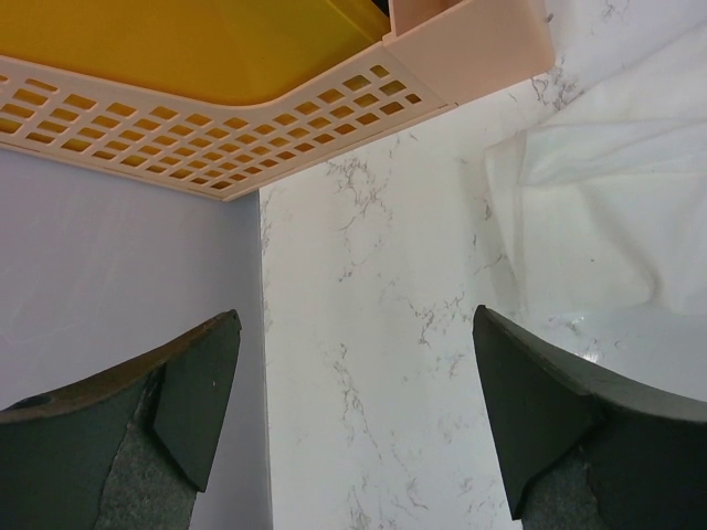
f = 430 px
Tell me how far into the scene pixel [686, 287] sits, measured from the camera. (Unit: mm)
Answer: 217 mm
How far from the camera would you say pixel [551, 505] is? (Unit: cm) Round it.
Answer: 9 cm
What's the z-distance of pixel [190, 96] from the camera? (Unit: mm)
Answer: 266 mm
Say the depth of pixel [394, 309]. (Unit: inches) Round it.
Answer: 12 in
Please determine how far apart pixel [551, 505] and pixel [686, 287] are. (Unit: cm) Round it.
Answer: 18 cm
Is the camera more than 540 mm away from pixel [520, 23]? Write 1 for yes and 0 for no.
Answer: 0
